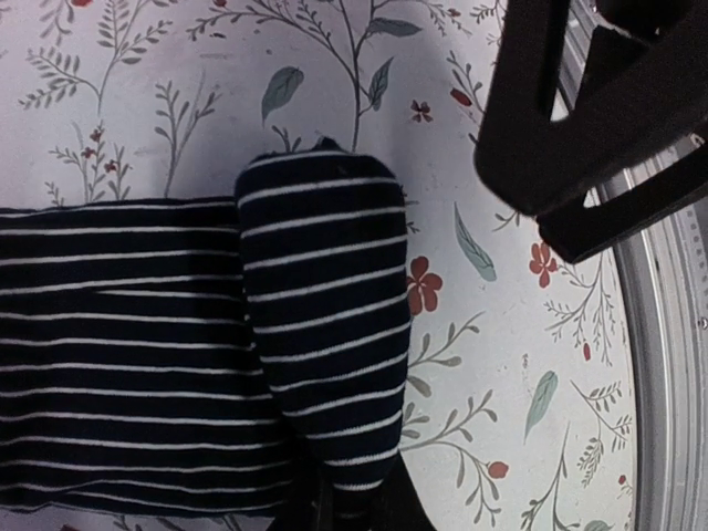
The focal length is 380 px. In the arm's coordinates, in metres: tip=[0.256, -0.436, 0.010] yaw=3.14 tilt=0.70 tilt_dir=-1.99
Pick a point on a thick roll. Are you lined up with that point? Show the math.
Thick roll: pixel (321, 331)
Going straight down, the gripper lands at: (339, 439)
Offset right in the image ≈ -0.015 m
Offset up in the image ≈ 0.033 m
Image right, in the arm's axes = (cos(yaw), sin(yaw)) = (cos(3.14), sin(3.14)) = (-1.000, 0.002)
Image up, in the arm's axes = (-sin(yaw), cos(yaw)) = (-0.002, -1.000)
Move = offset right × image right + offset up × image up = -0.015 × (-1.000, 0.002) + 0.033 × (-0.002, -1.000) = (0.015, -0.033) m
New position = tip + move = (0.256, -0.436) + (0.015, -0.033) = (0.271, -0.469) m
Length of the move = √(0.015² + (-0.033)²) = 0.036 m
Lined up (within 0.02 m)? 0.036 ≥ 0.02, so no
